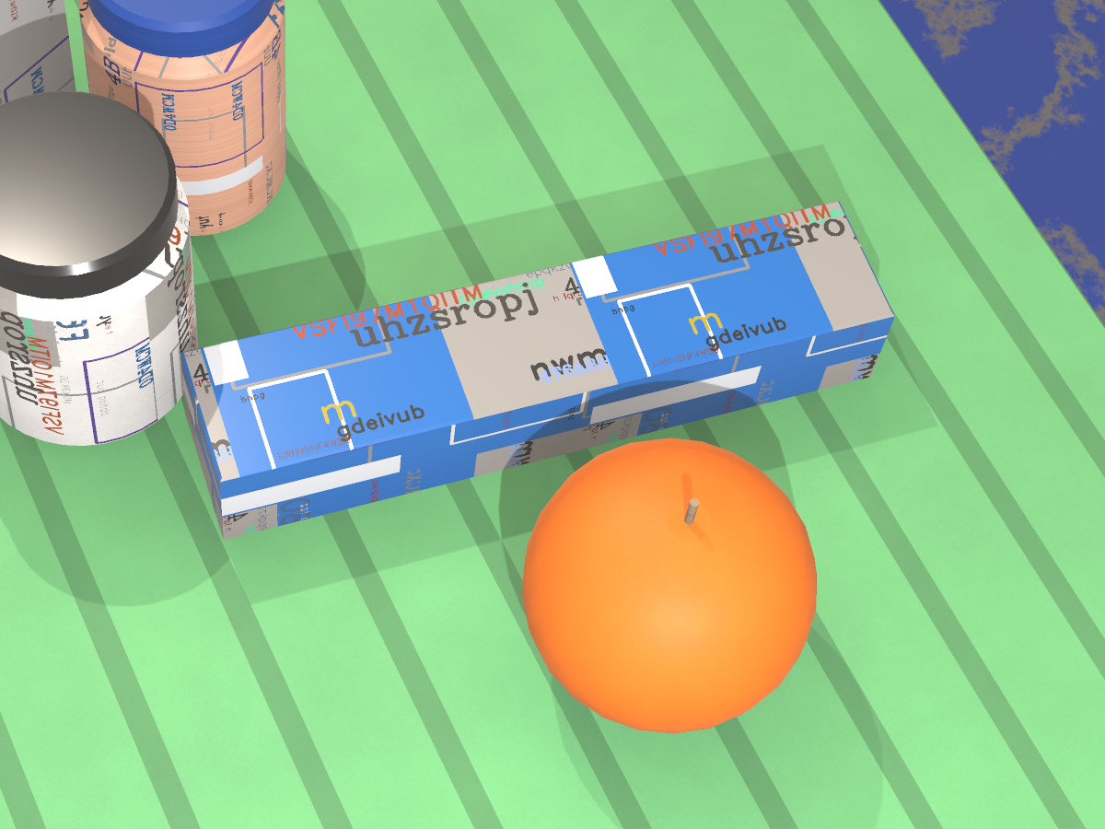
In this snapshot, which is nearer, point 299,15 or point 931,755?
point 931,755

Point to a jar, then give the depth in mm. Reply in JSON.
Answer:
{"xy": [90, 270], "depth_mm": 616}

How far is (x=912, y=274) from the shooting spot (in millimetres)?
756

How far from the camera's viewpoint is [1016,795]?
2.178 feet

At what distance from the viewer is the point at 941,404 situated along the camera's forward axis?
0.730 metres

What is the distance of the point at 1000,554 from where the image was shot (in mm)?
704

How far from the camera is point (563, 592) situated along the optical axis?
2.025 feet

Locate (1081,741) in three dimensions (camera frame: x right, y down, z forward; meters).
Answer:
(0.156, 0.096, 0.674)

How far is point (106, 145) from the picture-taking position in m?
0.636

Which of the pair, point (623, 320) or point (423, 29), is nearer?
point (623, 320)

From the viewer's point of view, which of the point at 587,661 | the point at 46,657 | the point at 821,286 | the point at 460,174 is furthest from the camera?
the point at 460,174

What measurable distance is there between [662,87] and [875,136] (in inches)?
2.94

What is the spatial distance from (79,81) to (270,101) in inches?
3.95

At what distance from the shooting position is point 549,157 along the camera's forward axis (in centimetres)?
76.6

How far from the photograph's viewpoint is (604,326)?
689mm

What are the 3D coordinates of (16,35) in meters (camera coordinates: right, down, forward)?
(-0.163, -0.115, 0.696)

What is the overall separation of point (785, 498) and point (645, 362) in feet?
0.233

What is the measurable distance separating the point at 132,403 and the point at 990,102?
1218 mm
